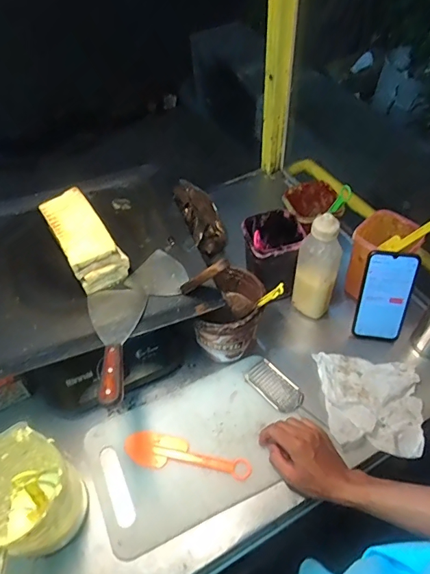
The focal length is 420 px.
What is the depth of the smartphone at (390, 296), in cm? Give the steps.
Opposite edges: (395, 253), (375, 339)
Actual size across the line of sight ≈ 15.0 cm
Apparent size = √((395 - 375)² + (339 - 253)²) = 88 px
Depth = focal length × actual size / apparent size = 420 × 15.0 / 88 = 71.6 cm
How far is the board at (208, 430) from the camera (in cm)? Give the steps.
Opposite edges: (97, 495), (283, 414)
Actual size across the line of sight ≈ 31.4 cm
Apparent size = √((283 - 97)² + (495 - 414)²) = 203 px
Depth = focal length × actual size / apparent size = 420 × 31.4 / 203 = 65.0 cm
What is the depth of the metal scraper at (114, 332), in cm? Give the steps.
Opposite edges: (106, 289), (119, 402)
Actual size across the line of sight ≈ 16.2 cm
Apparent size = √((119 - 106)² + (402 - 289)²) = 114 px
Depth = focal length × actual size / apparent size = 420 × 16.2 / 114 = 59.7 cm
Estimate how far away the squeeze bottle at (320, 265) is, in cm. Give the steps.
Opposite edges: (329, 213), (306, 317)
Actual size across the line of sight ≈ 18.4 cm
Apparent size = √((329 - 306)² + (317 - 213)²) = 107 px
Depth = focal length × actual size / apparent size = 420 × 18.4 / 107 = 72.2 cm
